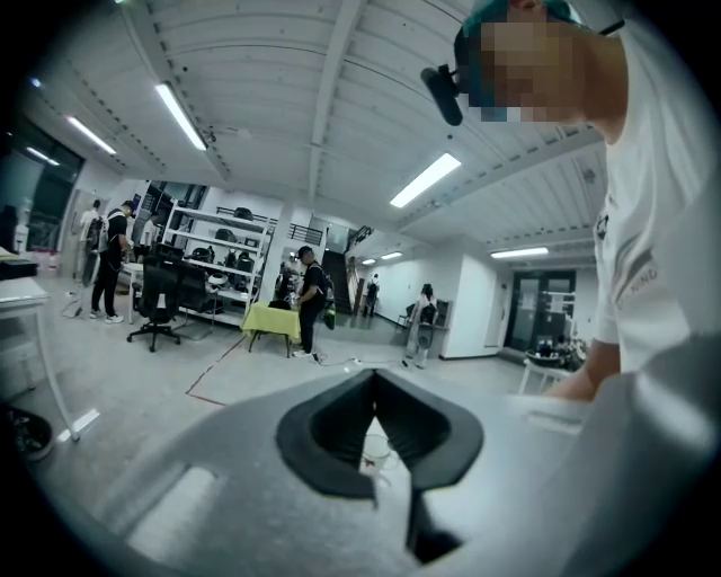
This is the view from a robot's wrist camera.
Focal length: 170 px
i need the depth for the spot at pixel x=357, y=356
around 2.895 metres
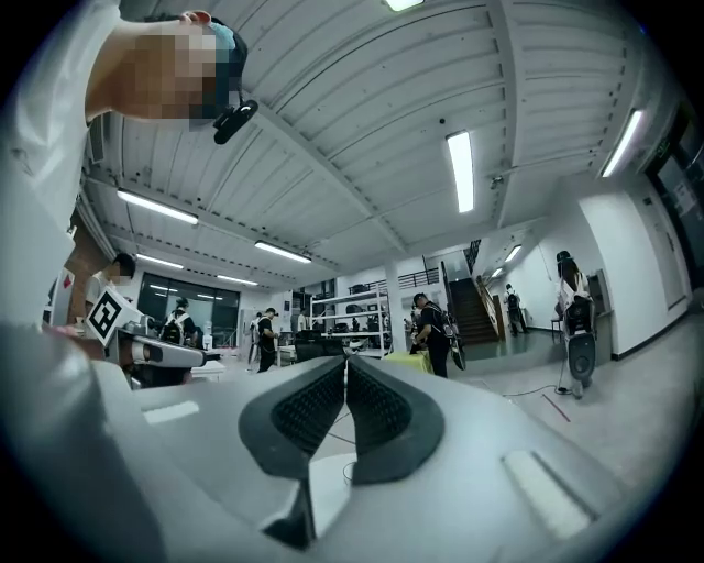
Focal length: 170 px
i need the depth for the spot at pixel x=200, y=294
around 4.800 metres
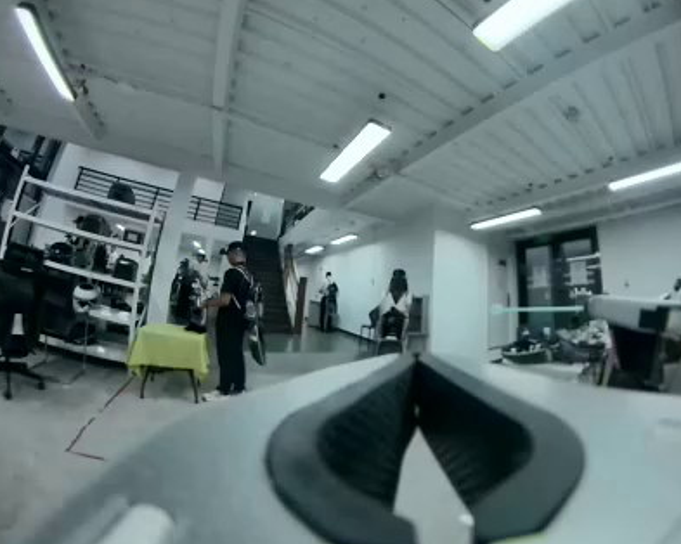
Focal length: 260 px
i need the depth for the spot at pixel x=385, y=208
around 4.692 metres
